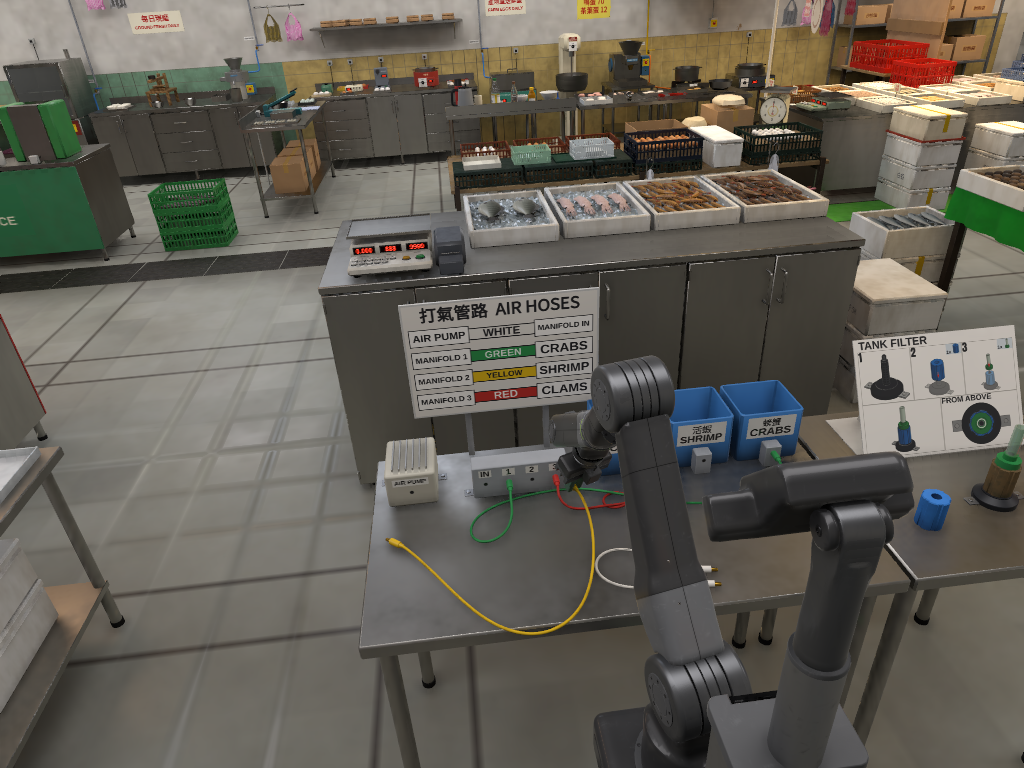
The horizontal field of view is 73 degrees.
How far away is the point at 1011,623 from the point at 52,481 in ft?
10.28

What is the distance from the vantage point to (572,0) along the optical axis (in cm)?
852.0

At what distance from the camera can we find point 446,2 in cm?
838.8

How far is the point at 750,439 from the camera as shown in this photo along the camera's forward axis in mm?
1706

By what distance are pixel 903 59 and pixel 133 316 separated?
774.5 centimetres

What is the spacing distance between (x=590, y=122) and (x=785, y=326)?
718.3 centimetres

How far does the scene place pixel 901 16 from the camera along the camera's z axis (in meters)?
7.65

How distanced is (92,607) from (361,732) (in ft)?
3.35

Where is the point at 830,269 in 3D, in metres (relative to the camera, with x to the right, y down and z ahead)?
(1.270, -0.457, 2.757)

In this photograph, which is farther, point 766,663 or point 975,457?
point 766,663

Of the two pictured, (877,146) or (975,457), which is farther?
(877,146)

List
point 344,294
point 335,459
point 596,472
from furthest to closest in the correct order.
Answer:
point 335,459 > point 344,294 > point 596,472

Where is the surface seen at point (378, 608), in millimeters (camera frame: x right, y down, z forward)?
(-269, 452, 1392)

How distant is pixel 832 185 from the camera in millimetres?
6334

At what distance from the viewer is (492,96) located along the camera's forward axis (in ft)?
21.68

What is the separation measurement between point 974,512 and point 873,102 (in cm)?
582.4

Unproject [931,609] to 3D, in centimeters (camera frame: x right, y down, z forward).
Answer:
(137.8, 74.1, 227.1)

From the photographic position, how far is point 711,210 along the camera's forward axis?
9.478ft

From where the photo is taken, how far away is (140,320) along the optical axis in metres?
4.86

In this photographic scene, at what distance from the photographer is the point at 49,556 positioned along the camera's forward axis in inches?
110.96

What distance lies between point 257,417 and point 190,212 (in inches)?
126.96

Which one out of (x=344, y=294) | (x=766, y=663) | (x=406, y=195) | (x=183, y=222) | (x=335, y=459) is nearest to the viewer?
(x=766, y=663)
